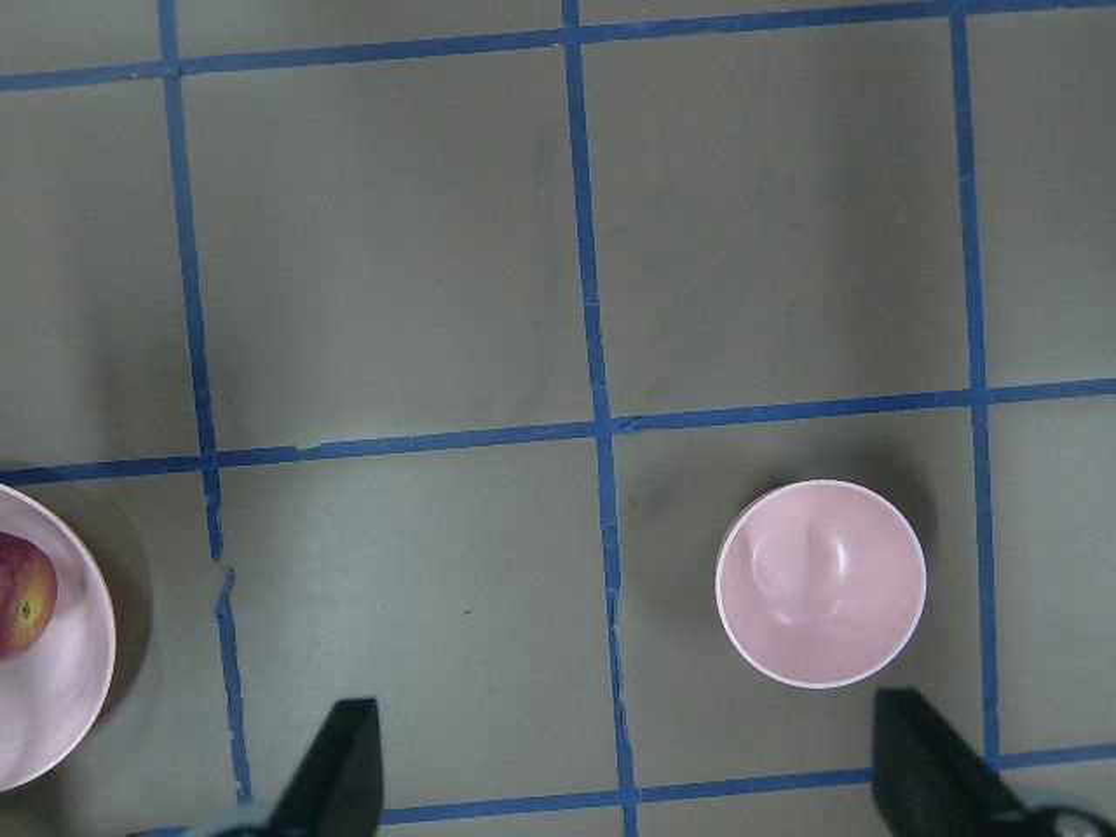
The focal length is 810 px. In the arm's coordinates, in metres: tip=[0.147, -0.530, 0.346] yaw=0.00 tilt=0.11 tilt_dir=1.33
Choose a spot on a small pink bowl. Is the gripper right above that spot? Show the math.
Small pink bowl: pixel (820, 565)
Going straight down, the gripper lands at: (573, 513)
Offset right in the picture ≈ 0.154 m
Offset up in the picture ≈ -0.037 m
Picture right, in the arm's axes = (cos(yaw), sin(yaw)) = (cos(0.00), sin(0.00)) = (1.000, 0.000)
Picture up, in the arm's axes = (-sin(yaw), cos(yaw)) = (0.000, 1.000)
Move = offset right × picture right + offset up × picture up = 0.154 × (1.000, 0.000) + (-0.037) × (0.000, 1.000) = (0.154, -0.037) m
New position = tip + move = (0.147, -0.530) + (0.154, -0.037) = (0.301, -0.567) m
Length of the move = √(0.154² + (-0.037)²) = 0.158 m
Lined up (within 0.02 m)? 0.158 ≥ 0.02, so no
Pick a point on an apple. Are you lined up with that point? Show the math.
Apple: pixel (28, 579)
Going straight down, the gripper lands at: (573, 513)
Offset right in the picture ≈ -0.309 m
Offset up in the picture ≈ -0.024 m
Picture right, in the arm's axes = (cos(yaw), sin(yaw)) = (cos(0.00), sin(0.00)) = (1.000, 0.000)
Picture up, in the arm's axes = (-sin(yaw), cos(yaw)) = (0.000, 1.000)
Move = offset right × picture right + offset up × picture up = -0.309 × (1.000, 0.000) + (-0.024) × (0.000, 1.000) = (-0.309, -0.024) m
New position = tip + move = (0.147, -0.530) + (-0.309, -0.024) = (-0.162, -0.554) m
Length of the move = √((-0.309)² + (-0.024)²) = 0.310 m
Lined up (within 0.02 m)? 0.310 ≥ 0.02, so no
